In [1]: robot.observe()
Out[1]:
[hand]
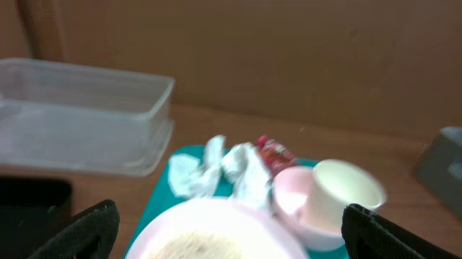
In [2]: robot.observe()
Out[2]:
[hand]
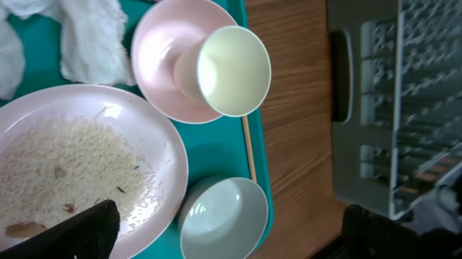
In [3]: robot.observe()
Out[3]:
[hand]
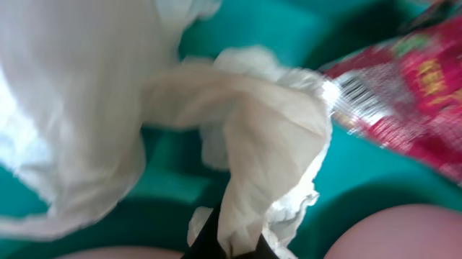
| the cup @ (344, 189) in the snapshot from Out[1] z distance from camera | 27 cm. |
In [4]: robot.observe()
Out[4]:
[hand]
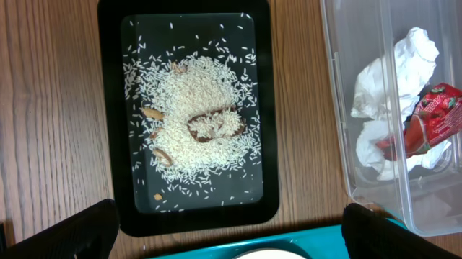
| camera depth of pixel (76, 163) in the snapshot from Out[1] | 36 cm. |
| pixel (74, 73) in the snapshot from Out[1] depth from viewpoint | 44 cm. |
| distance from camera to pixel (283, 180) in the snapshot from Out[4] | 32 cm. |
